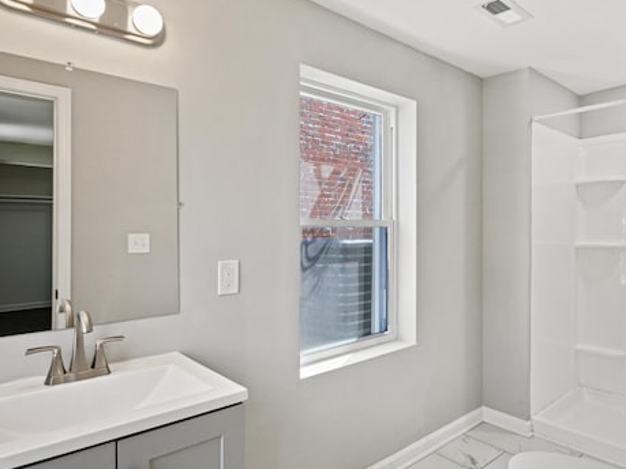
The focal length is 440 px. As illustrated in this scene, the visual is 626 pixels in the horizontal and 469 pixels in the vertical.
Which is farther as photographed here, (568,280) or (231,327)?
(568,280)

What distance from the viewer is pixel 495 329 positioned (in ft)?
9.61

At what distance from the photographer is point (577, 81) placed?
2995 millimetres

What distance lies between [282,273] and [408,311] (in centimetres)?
98

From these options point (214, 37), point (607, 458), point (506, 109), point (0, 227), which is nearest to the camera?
point (0, 227)

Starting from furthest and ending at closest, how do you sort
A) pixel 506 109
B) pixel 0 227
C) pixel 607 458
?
pixel 506 109 → pixel 607 458 → pixel 0 227

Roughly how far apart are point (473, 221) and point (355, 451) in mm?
1645

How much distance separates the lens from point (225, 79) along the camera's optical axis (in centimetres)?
181

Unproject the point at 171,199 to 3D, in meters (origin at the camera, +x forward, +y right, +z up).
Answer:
(1.68, -0.51, 0.13)

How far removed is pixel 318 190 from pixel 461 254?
1.16 metres

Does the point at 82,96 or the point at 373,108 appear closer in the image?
the point at 82,96

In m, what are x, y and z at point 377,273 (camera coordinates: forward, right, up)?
(2.62, 0.39, -0.23)

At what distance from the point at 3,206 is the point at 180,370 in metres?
0.72

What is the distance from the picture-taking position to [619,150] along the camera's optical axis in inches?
117

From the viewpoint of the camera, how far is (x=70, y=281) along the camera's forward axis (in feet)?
4.93

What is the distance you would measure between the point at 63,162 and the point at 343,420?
165 cm

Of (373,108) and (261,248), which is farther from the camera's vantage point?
(373,108)

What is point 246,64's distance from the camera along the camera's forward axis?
186cm

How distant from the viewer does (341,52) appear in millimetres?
2185

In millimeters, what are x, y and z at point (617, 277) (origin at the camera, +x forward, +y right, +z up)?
(3018, 2226, -316)

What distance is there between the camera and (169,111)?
1.68m

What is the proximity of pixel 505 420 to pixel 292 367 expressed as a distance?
1.76 metres

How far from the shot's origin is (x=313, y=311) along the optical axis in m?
2.28
